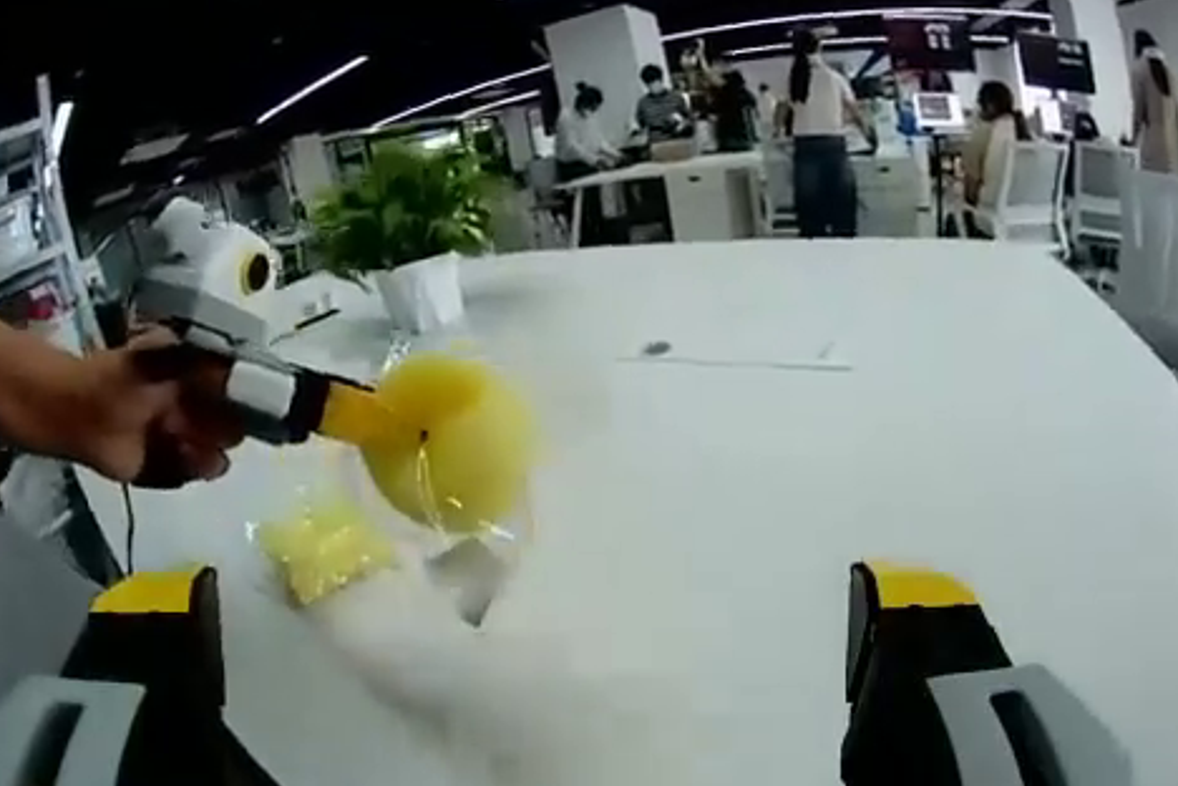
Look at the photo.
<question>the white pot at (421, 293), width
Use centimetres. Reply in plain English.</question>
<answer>The real width of the white pot at (421, 293) is roughly 13.4 cm.</answer>
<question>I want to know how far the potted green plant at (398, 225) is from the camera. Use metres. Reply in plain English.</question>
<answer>The potted green plant at (398, 225) has a depth from the camera of 0.827 m.</answer>
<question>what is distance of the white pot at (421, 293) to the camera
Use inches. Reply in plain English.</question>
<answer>In camera coordinates, the white pot at (421, 293) has a depth of 35.1 in.</answer>
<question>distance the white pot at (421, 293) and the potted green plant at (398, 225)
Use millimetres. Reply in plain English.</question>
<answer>As the crow flies, the white pot at (421, 293) to the potted green plant at (398, 225) is 126 mm.</answer>
